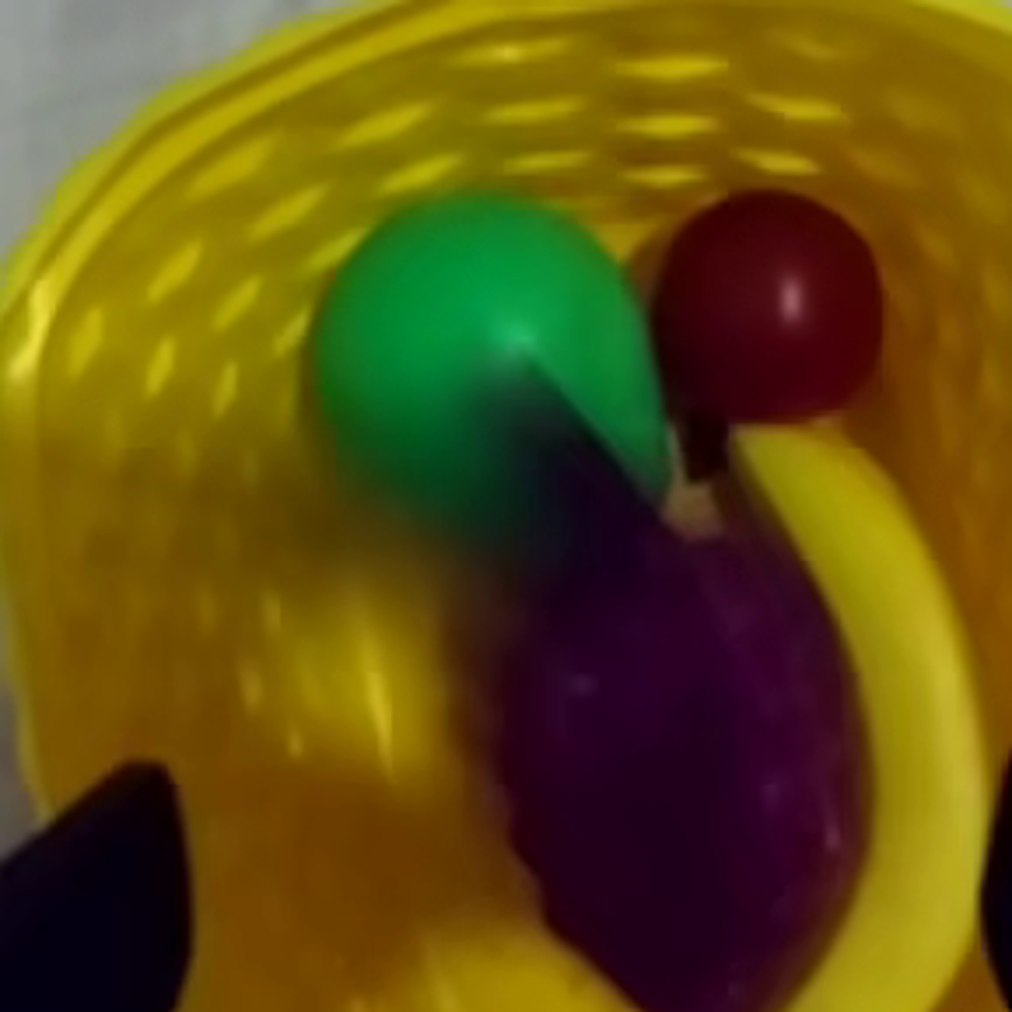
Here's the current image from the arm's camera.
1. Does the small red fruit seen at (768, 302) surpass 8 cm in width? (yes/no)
No.
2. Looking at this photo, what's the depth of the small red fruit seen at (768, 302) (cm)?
25.7 cm from the camera.
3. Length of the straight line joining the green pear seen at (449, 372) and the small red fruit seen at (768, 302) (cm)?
Roughly 6.3 cm in a straight line.
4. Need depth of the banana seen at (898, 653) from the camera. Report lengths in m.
Roughly 0.258 m from the viewpoint.
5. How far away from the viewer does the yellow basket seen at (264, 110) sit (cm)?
Around 21.5 cm.
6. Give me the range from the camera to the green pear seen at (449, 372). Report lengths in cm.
It's 24.1 cm away.
